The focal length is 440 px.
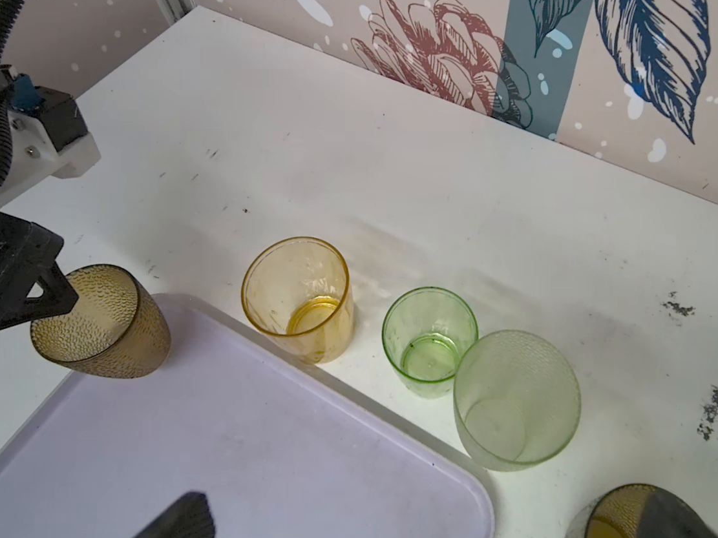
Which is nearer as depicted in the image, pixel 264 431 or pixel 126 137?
pixel 264 431

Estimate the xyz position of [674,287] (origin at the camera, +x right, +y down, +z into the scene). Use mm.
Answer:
(312, 17, 388)

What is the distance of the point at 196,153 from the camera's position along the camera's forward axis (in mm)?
570

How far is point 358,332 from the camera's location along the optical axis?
0.423 meters

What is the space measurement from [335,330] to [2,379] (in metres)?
0.328

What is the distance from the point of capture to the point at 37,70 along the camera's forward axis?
2.198 feet

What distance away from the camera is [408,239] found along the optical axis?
0.464 m

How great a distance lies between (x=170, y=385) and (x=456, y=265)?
0.286 m

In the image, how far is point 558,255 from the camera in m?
0.426

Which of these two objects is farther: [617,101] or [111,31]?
[111,31]

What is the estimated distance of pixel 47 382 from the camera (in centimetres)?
45.0

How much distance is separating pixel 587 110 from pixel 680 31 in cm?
11.7

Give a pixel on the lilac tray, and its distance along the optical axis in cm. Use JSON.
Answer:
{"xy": [278, 487], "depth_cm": 36.6}

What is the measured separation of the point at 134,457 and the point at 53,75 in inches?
21.73

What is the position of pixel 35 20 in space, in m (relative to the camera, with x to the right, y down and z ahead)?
(-0.417, -0.306, 0.644)

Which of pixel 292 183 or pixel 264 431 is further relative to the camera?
pixel 292 183

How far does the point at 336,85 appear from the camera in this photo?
0.597 metres

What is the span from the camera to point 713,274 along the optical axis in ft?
1.268
